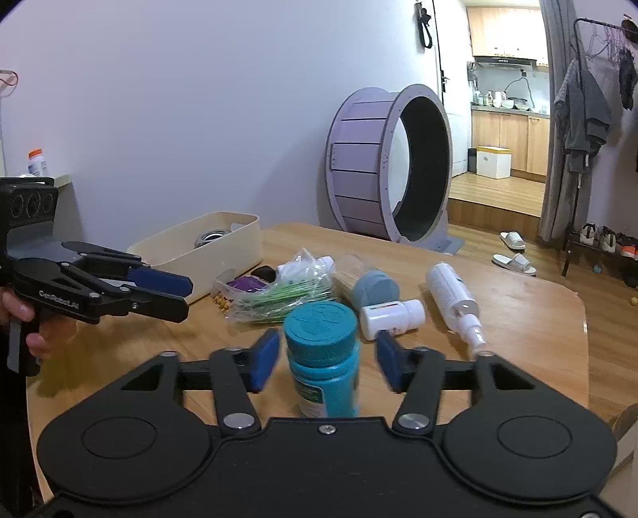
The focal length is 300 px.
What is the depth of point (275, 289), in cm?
33.2
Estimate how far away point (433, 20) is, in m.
1.741
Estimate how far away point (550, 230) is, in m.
1.449
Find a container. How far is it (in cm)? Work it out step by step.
Location: (319, 331)
Edges: (289, 364), (359, 356)
Size in the image = √((359 - 289)² + (364 - 356)²) = 70 px
Physical size ≈ 4.3 cm
Depth = focal length × physical size / size in the image = 300 × 4.3 / 70 = 18.4 cm
